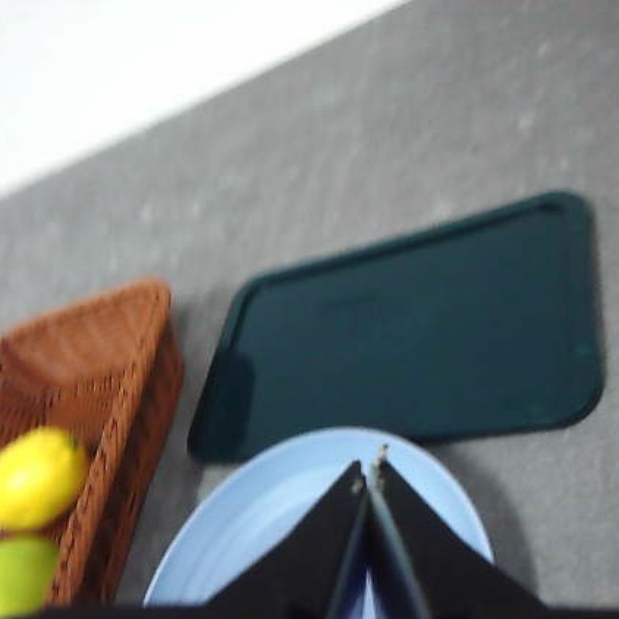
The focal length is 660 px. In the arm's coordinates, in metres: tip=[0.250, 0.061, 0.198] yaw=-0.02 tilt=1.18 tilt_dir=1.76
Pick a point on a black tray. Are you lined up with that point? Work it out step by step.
Black tray: at (402, 330)
Spot straight below the gripper: below the picture
Gap right in the picture ≈ -0.060 m
Gap up in the picture ≈ 0.224 m
Picture right, in the arm's axes = (cos(yaw), sin(yaw)) = (cos(-0.02), sin(-0.02)) = (1.000, -0.020)
Picture up, in the arm's axes = (-sin(yaw), cos(yaw)) = (0.020, 1.000)
Move = gap right * picture right + gap up * picture up = -0.060 * (1.000, -0.020) + 0.224 * (0.020, 1.000) = (-0.056, 0.225) m
New position = tip + move = (0.250, 0.061) + (-0.056, 0.225) = (0.194, 0.286) m
Length of the move = sqrt((-0.056)^2 + 0.225^2) = 0.232 m
Lined up (within 0.02 m)? 0.232 >= 0.02, so no
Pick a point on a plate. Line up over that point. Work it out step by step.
Plate: at (272, 514)
Spot straight below the gripper: below the picture
Gap right in the picture ≈ -0.150 m
Gap up in the picture ≈ 0.126 m
Picture right, in the arm's axes = (cos(yaw), sin(yaw)) = (cos(-0.02), sin(-0.02)) = (1.000, -0.020)
Picture up, in the arm's axes = (-sin(yaw), cos(yaw)) = (0.020, 1.000)
Move = gap right * picture right + gap up * picture up = -0.150 * (1.000, -0.020) + 0.126 * (0.020, 1.000) = (-0.147, 0.129) m
New position = tip + move = (0.250, 0.061) + (-0.147, 0.129) = (0.103, 0.190) m
Length of the move = sqrt((-0.147)^2 + 0.129^2) = 0.196 m
Lined up before the move (within 0.02 m)? 0.196 >= 0.02, so no
